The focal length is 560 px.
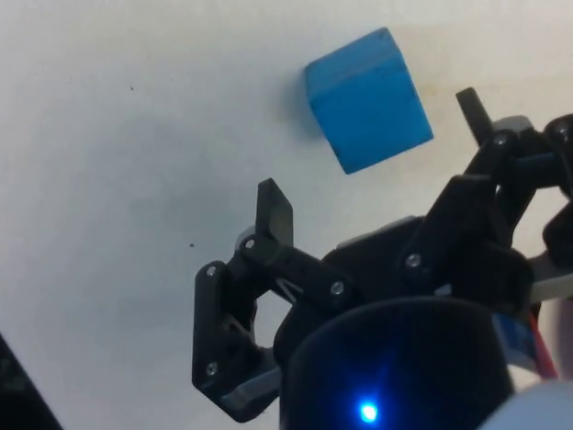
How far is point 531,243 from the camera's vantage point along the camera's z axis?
38.3cm

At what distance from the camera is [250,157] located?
0.348 metres

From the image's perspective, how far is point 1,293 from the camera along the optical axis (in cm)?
40.8

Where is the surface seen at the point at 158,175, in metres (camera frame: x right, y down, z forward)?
(-0.081, -0.025, 0.354)

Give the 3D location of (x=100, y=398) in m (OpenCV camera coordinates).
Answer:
(-0.157, 0.155, 0.473)

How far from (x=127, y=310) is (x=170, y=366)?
66 mm

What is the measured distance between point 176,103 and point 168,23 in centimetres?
4.5

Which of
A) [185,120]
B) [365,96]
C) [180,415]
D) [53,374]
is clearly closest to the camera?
[365,96]

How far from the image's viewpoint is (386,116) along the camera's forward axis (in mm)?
278

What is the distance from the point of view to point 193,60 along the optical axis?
12.38 inches

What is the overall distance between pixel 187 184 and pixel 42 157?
89 mm

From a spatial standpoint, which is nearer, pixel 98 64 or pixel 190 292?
pixel 98 64

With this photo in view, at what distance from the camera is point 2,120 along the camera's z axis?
33.4 centimetres

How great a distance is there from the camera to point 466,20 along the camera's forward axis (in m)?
0.303

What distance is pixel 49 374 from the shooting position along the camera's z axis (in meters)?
0.456

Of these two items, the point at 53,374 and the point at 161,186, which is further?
the point at 53,374

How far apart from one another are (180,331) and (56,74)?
207mm

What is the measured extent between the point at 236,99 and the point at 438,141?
0.409 ft

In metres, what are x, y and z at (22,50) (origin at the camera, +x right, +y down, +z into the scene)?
(-0.145, -0.091, 0.311)

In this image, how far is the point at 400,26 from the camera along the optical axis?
0.999 feet

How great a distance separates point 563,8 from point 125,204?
0.920 ft

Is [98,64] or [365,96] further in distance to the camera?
[98,64]

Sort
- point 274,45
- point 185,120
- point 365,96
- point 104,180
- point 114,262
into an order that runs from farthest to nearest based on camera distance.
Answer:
point 114,262, point 104,180, point 185,120, point 274,45, point 365,96
